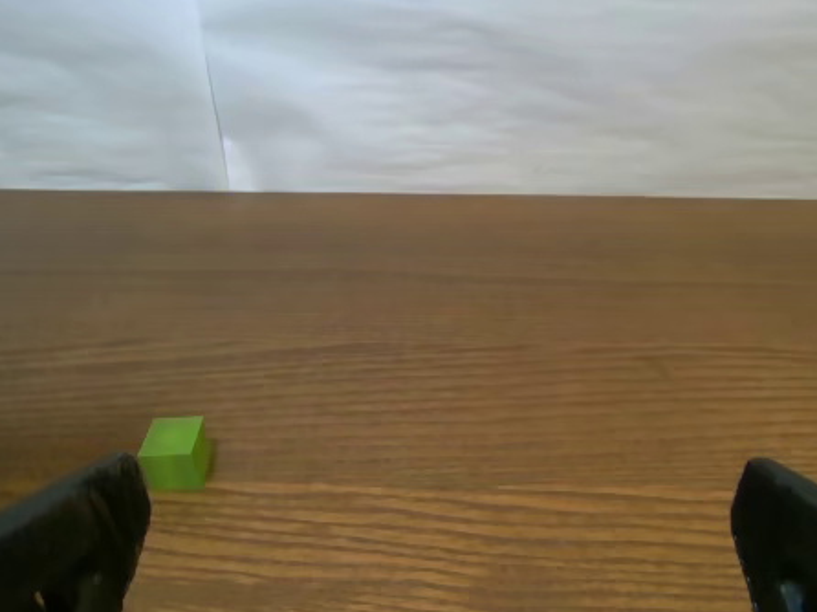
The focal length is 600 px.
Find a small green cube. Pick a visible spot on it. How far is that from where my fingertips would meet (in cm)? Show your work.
Where the fingertips would meet: pixel (442, 482), depth ≈ 9.8 cm
Small green cube: pixel (176, 451), depth ≈ 29.5 cm
Forward = object depth - fingertip depth = 29.5 - 9.8 = 19.7 cm
Right of the fingertips ≈ -13.1 cm
Down from the fingertips ≈ 4.4 cm
Straight-line distance = √(forward² + right² + down²) = √(19.7² + (-13.1)² + 4.4²) = 24.1 cm
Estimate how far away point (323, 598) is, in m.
0.26
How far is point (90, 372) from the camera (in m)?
0.39
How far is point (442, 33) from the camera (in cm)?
54.6
